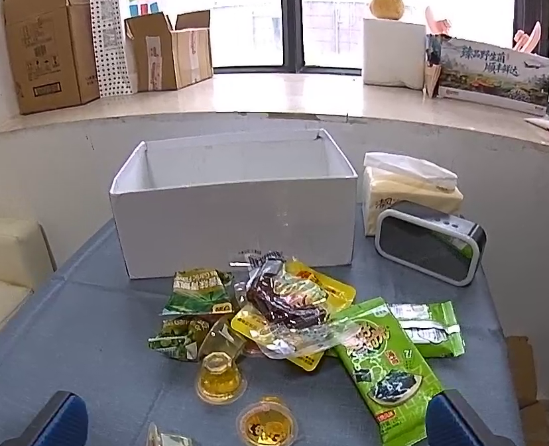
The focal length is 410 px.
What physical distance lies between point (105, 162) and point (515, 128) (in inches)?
33.82

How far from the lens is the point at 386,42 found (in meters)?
0.944

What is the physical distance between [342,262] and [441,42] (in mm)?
672

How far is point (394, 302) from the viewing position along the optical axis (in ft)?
1.463

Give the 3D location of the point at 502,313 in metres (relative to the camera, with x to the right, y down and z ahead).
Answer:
(0.517, 0.186, 0.797)

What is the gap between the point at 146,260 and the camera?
484 millimetres

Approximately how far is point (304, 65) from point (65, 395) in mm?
1253

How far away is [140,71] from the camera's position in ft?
3.298

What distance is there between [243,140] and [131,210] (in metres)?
0.244

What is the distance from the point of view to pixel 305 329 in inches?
14.02

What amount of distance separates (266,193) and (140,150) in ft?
0.841

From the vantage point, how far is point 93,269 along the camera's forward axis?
51.6 centimetres

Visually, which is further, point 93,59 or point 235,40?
point 235,40

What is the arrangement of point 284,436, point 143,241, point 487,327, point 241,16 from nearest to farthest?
point 284,436 < point 487,327 < point 143,241 < point 241,16

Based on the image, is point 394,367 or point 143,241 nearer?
point 394,367

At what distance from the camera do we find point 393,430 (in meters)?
0.281

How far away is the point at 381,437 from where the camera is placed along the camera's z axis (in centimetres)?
28.1

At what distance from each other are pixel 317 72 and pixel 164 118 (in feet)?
2.010

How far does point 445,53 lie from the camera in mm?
858

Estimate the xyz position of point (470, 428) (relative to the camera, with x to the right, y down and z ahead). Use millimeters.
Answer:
(49, 48, 82)

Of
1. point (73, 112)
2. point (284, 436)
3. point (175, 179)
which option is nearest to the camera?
point (284, 436)

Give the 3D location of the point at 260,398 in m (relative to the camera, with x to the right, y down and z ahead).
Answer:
(-0.011, 0.153, 0.333)

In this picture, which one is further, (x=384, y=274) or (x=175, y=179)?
(x=175, y=179)
